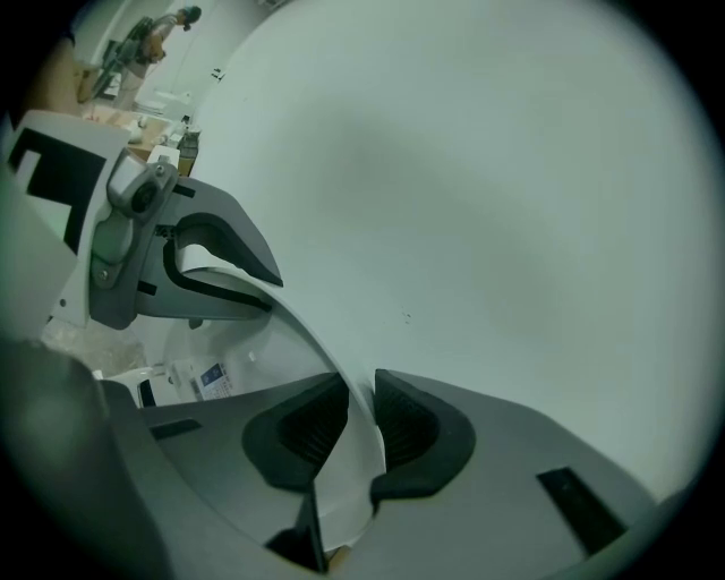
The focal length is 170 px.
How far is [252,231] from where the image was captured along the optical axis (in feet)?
0.387

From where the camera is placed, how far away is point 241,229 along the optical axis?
0.112 m

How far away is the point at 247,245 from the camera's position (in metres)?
0.116
